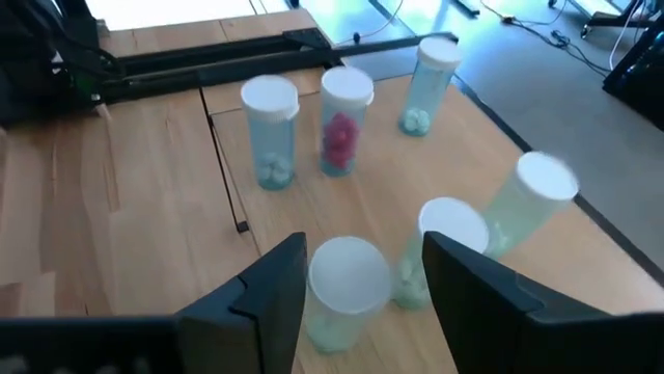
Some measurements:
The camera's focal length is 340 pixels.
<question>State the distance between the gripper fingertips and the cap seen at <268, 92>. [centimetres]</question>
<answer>About 9.0 centimetres.</answer>
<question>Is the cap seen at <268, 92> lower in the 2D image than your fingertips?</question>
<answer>No.</answer>
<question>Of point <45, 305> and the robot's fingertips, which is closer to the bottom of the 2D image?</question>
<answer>Point <45, 305>.</answer>
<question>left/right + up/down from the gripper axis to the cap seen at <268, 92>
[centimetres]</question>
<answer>Left: 4.4 centimetres, up: 4.2 centimetres.</answer>
